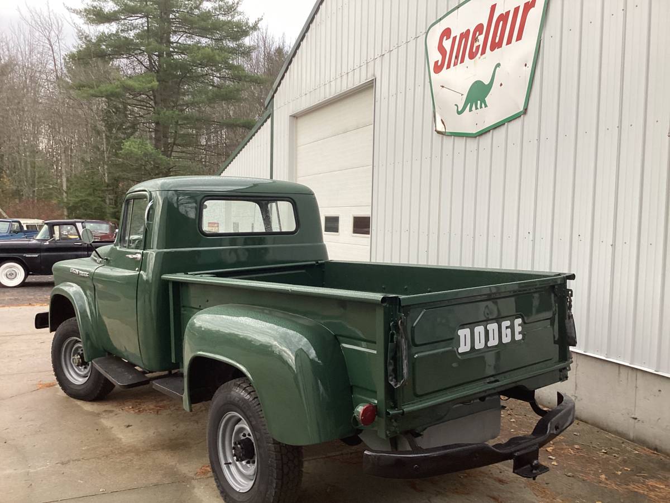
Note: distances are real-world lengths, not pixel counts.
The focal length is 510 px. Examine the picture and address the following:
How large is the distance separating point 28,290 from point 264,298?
39.1ft

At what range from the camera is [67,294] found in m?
4.71

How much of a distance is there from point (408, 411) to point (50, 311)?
170 inches

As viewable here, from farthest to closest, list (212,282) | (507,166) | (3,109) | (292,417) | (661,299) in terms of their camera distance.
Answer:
(3,109)
(507,166)
(661,299)
(212,282)
(292,417)

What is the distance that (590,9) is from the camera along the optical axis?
4.31m

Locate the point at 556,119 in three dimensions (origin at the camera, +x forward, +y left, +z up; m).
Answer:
(4.62, -2.03, 1.21)

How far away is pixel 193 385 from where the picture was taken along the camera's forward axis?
3260mm

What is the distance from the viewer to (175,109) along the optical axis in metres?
22.4

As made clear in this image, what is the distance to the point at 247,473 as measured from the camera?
115 inches

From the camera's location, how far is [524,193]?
4949mm

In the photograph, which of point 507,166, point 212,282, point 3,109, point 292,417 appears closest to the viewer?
point 292,417

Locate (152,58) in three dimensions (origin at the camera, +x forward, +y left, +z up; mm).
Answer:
(22250, 8040, 8458)

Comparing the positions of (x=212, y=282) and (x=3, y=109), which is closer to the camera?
(x=212, y=282)

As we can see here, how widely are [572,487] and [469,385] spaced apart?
4.82ft

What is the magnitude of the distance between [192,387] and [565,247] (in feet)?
11.1

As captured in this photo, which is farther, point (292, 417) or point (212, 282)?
point (212, 282)

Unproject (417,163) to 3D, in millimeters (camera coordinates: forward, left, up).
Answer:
(6293, -1031, 1094)

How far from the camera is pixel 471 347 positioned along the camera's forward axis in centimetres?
258

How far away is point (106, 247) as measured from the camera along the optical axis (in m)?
4.56

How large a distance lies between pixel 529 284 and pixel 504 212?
8.04ft

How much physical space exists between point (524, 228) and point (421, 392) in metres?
3.08

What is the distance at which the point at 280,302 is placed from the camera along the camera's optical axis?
2795mm

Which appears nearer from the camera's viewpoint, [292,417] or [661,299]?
[292,417]
